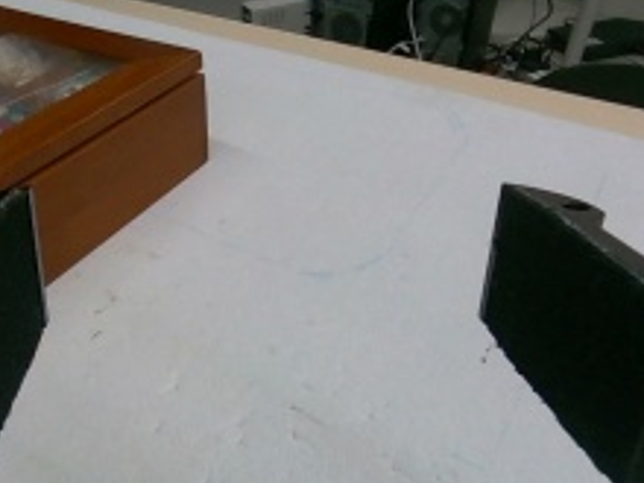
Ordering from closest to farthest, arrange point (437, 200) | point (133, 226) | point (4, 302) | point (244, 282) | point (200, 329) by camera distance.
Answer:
1. point (4, 302)
2. point (200, 329)
3. point (244, 282)
4. point (133, 226)
5. point (437, 200)

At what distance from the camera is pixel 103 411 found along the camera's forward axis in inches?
8.39

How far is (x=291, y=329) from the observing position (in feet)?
0.825

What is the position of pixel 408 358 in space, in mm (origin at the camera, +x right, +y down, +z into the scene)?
(31, 44, 245)

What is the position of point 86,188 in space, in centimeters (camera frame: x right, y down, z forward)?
(-10.1, -2.3, 26.1)

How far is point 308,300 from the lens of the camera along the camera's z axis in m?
0.265

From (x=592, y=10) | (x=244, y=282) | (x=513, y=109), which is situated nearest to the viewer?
(x=244, y=282)

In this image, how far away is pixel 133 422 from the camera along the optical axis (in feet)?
0.691

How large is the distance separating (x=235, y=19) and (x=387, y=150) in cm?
224.1

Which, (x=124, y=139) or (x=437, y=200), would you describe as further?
(x=437, y=200)

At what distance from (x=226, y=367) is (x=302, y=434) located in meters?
0.039

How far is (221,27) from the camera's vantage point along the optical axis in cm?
50.9

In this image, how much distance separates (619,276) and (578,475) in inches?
5.99

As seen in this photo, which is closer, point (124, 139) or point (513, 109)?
point (124, 139)

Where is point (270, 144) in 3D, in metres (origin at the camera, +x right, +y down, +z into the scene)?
(-0.030, -0.054, 0.361)

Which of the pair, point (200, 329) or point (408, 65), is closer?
point (200, 329)

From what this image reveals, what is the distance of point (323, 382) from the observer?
9.13 inches

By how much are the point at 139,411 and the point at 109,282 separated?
7.1 centimetres

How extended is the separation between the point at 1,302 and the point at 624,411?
83 millimetres

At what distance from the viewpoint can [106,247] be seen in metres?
0.283

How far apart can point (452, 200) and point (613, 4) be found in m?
1.613

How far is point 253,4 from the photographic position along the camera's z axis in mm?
2038

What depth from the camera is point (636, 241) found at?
310 mm
